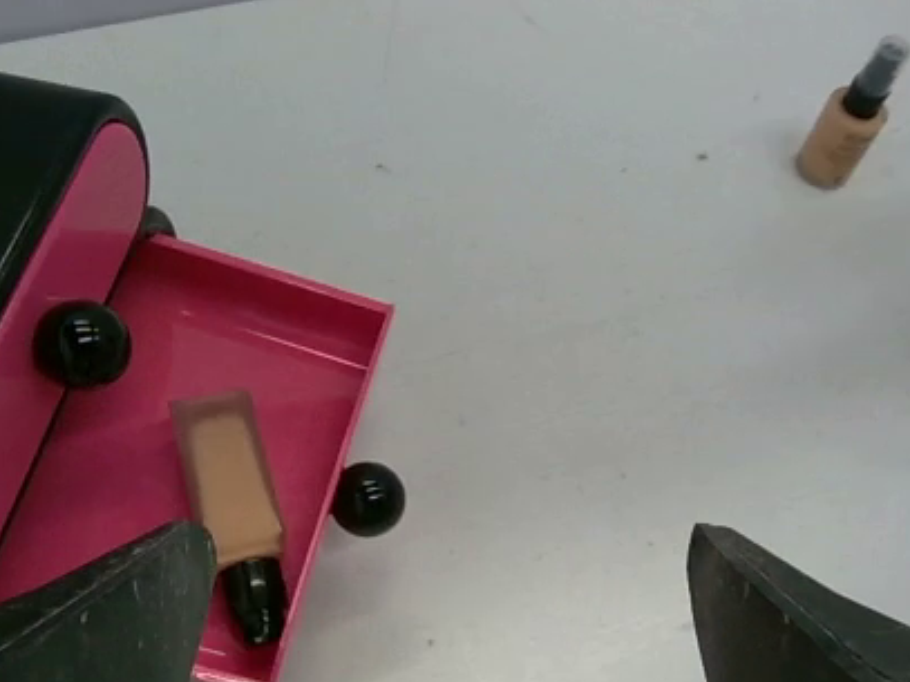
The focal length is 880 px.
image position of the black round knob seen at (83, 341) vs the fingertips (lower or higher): higher
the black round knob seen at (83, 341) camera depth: 282 mm
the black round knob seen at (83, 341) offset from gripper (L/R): left by 122 mm
